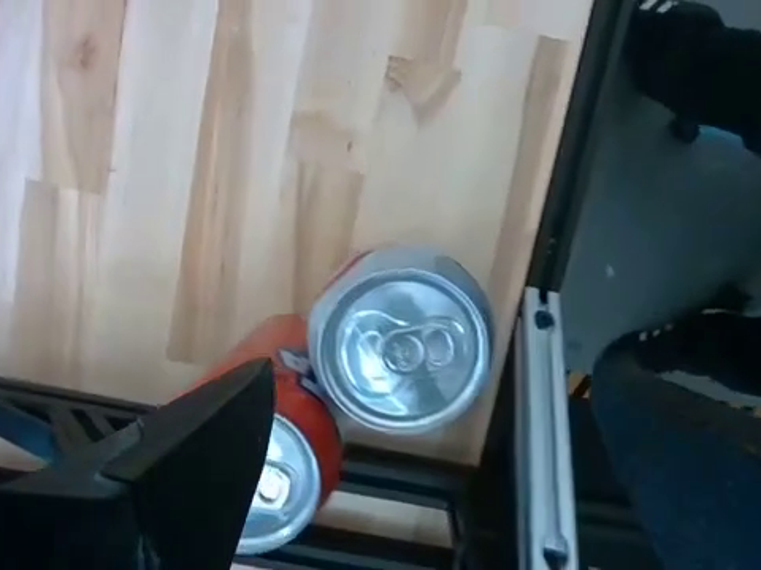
- what is distance of the red can at (298, 482) to the camera
In inches, please.
- The red can at (298, 482) sits 6.7 in from the camera.
- In this image, is the silver can at (401, 341) narrower than 1 in? Write 1 for yes and 0 for no.
- 0
- How far does the silver can at (401, 341) lie from the point of view of this shot (inches)?
- In this image, the depth of the silver can at (401, 341) is roughly 6.4 in.
